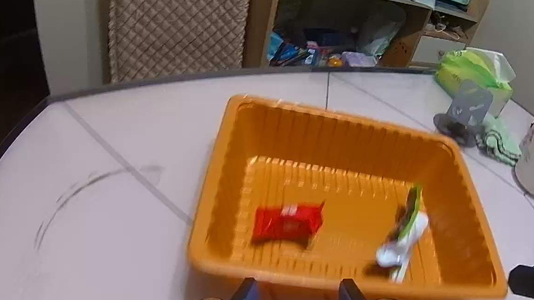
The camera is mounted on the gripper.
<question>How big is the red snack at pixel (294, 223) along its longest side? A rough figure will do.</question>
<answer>Tip to tip, the red snack at pixel (294, 223) measures about 6 cm.</answer>
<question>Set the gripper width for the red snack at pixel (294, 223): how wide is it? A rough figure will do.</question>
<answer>To fit around the red snack at pixel (294, 223), the fingers should spread 3 cm.</answer>
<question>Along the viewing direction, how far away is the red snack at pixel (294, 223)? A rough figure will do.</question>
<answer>From the viewpoint of this photo, the red snack at pixel (294, 223) is 32 cm away.</answer>
